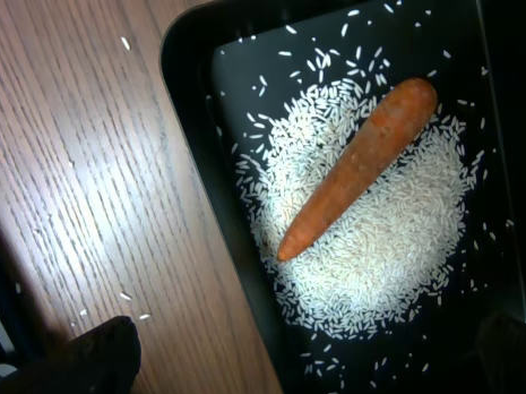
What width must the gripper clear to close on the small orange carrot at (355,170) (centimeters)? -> My estimate is 2.3 cm.
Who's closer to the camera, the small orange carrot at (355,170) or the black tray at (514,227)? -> the small orange carrot
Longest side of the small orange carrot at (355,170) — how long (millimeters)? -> It's 123 mm long.
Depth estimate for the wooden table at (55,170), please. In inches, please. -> Looks like 8.2 in.
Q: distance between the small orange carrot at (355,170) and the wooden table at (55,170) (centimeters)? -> About 17.0 cm.
